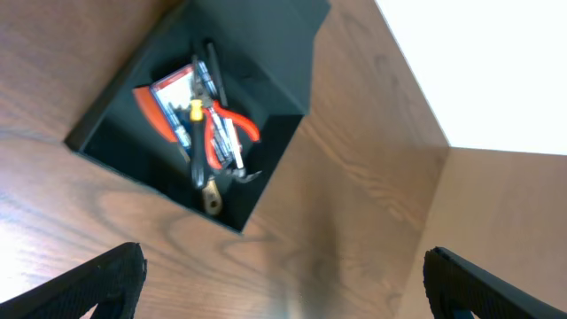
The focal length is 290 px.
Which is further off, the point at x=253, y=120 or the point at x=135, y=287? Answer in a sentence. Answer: The point at x=253, y=120 is the farther one.
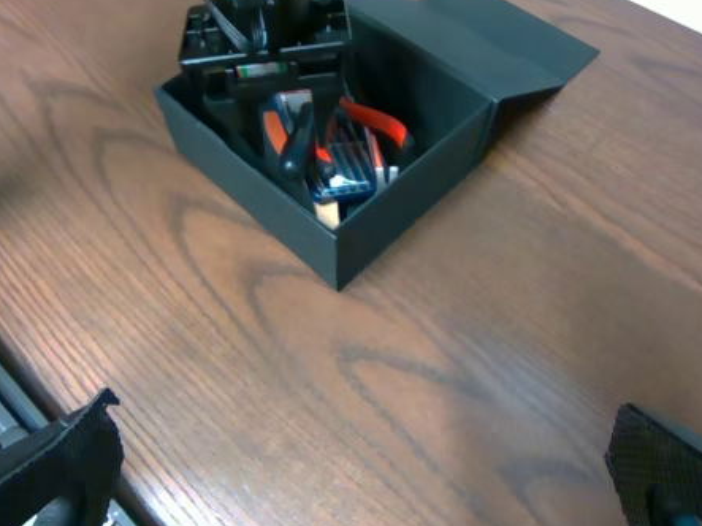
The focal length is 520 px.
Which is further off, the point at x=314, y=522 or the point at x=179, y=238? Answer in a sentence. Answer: The point at x=179, y=238 is the farther one.
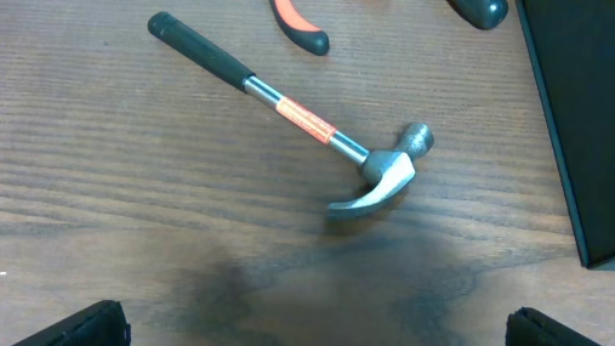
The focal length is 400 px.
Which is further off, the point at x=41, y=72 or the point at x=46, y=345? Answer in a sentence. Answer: The point at x=41, y=72 is the farther one.
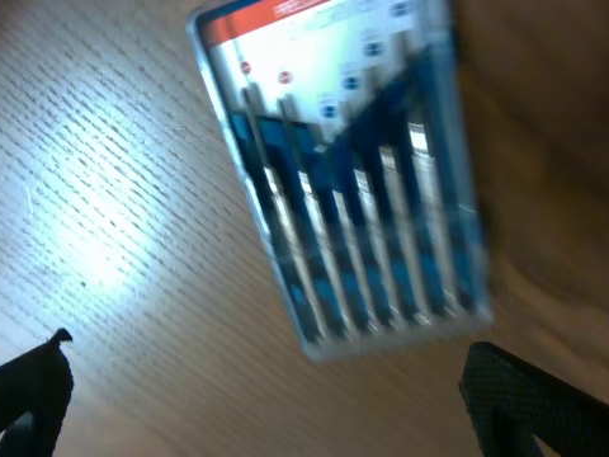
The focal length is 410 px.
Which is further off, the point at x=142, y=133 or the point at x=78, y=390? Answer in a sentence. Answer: The point at x=78, y=390 is the farther one.
